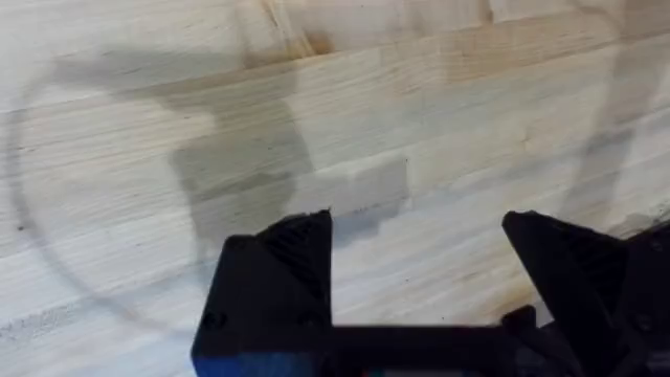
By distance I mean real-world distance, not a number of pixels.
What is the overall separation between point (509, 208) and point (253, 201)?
27.5 cm

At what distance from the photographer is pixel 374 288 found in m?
0.374

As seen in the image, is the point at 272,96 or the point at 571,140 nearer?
the point at 272,96

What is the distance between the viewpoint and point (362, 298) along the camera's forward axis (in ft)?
1.220

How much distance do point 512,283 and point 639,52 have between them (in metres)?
0.298

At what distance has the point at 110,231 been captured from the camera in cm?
28.3

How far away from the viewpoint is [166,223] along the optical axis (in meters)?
0.295

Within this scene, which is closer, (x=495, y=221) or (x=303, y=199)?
(x=303, y=199)

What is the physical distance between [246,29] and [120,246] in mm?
189

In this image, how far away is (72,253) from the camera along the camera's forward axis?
277mm

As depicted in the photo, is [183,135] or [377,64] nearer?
[183,135]

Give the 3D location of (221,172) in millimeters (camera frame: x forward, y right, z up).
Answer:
(302, -87, 16)

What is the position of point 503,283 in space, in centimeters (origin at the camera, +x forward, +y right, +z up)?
(43.3, 19.4, -10.3)

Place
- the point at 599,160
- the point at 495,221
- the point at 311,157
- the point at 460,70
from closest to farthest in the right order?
the point at 311,157
the point at 460,70
the point at 495,221
the point at 599,160

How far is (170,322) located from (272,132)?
0.176 m

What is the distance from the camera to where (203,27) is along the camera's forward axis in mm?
277

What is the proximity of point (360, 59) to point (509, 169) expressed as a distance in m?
0.202

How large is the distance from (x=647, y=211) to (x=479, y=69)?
33.2 centimetres

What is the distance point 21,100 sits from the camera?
0.249 meters

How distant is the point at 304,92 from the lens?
31.1 cm

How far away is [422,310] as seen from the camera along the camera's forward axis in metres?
0.401

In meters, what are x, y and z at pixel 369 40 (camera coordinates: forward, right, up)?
(0.322, 0.031, 0.128)

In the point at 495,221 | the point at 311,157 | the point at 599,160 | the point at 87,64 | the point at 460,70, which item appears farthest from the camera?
the point at 599,160
